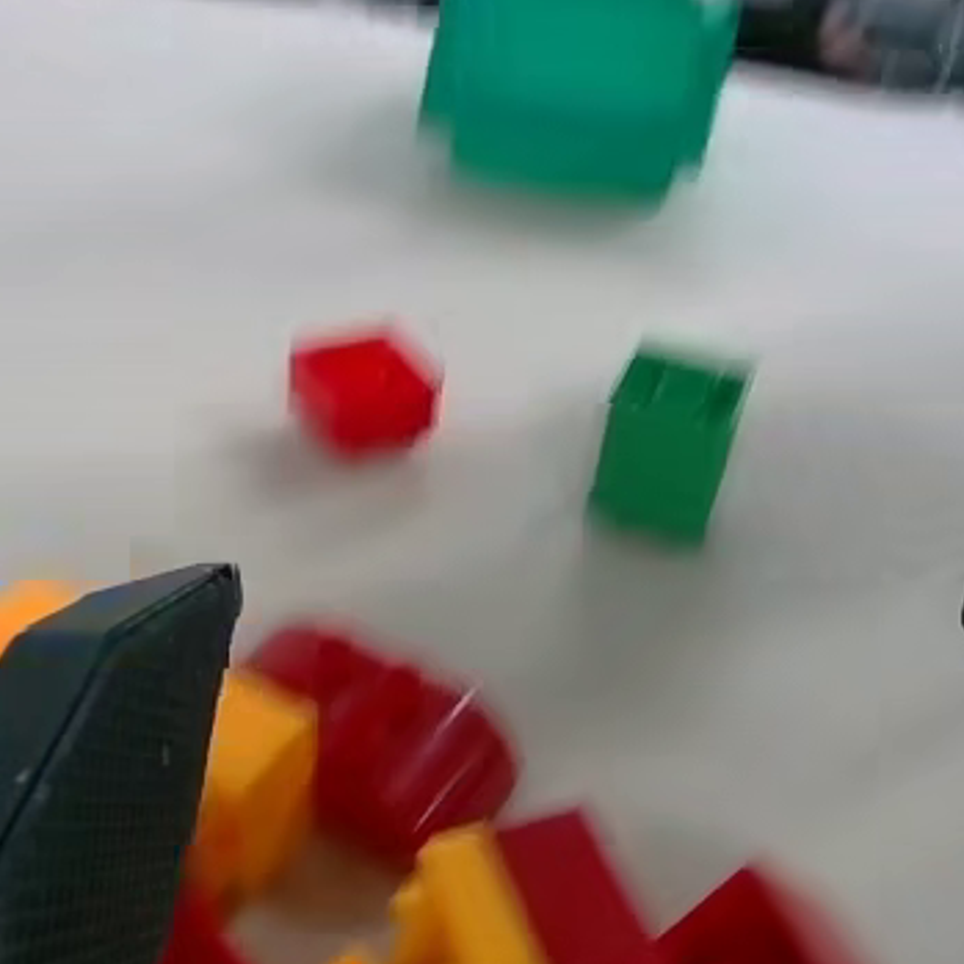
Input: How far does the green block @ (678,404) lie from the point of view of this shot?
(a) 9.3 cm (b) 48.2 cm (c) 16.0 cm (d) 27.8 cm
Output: (d)
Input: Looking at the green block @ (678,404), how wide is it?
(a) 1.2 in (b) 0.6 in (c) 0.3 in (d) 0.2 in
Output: (a)
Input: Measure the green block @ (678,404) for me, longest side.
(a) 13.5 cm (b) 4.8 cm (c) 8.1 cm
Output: (b)
